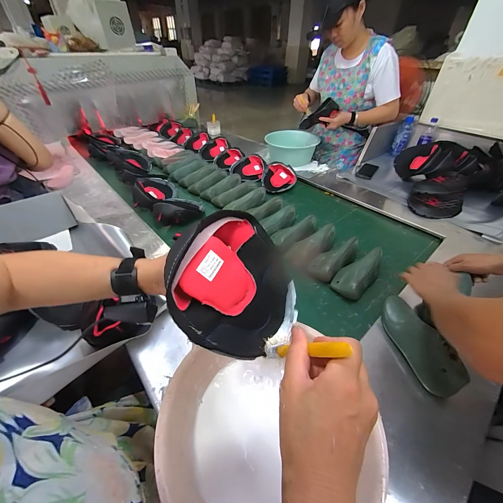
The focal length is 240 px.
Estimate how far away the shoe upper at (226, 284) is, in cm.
32.2
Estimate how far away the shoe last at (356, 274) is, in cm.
72.1
